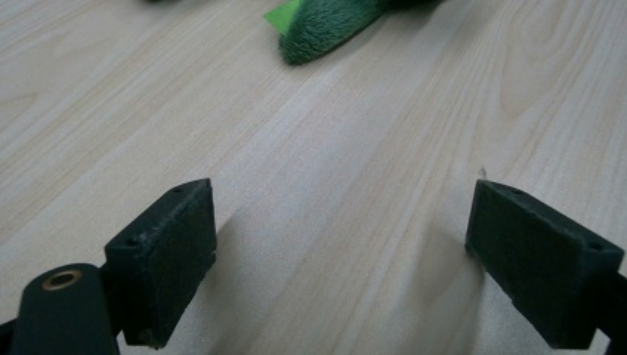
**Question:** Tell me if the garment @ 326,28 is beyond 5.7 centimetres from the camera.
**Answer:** yes

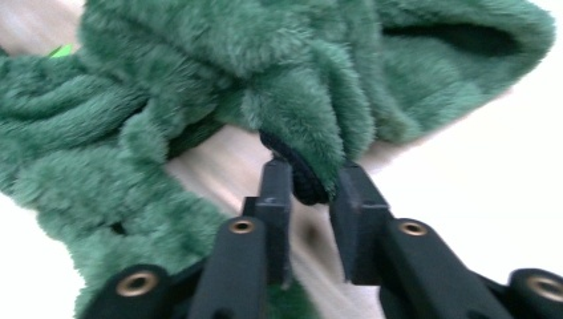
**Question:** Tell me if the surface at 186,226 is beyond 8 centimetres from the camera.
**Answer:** yes

